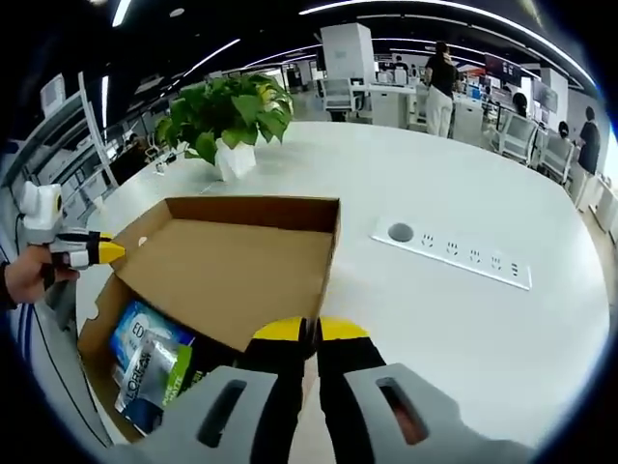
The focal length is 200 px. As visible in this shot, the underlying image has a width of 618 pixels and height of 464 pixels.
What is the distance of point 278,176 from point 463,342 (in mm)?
489

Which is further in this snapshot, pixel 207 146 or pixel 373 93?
pixel 373 93

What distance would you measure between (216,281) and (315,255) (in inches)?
3.94

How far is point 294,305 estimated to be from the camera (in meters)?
0.15

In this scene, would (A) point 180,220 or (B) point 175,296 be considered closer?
(B) point 175,296

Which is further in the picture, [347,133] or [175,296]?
[347,133]

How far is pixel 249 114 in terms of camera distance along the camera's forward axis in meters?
0.36

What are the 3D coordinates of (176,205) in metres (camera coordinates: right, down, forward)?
(-0.216, -0.037, 0.277)

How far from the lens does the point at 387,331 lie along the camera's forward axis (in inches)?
7.52

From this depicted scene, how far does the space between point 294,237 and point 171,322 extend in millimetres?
174

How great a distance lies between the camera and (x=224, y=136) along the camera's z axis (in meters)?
0.37

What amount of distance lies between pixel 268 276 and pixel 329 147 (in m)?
0.51

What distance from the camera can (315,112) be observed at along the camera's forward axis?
3.91 metres

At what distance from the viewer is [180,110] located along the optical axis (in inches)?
12.31

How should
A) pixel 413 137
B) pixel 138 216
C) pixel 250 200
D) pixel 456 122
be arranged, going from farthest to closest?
pixel 456 122 > pixel 413 137 > pixel 138 216 > pixel 250 200

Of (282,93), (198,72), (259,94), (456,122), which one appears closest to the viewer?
(259,94)

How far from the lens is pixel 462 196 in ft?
1.09

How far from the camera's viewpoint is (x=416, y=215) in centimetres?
31.6

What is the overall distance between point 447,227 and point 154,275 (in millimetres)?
433

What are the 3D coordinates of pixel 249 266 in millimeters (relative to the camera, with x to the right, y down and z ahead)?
(-59, 37, 191)

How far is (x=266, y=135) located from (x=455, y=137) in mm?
2566

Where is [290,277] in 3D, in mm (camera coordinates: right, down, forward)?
(-17, 43, 175)

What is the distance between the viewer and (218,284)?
17.6cm
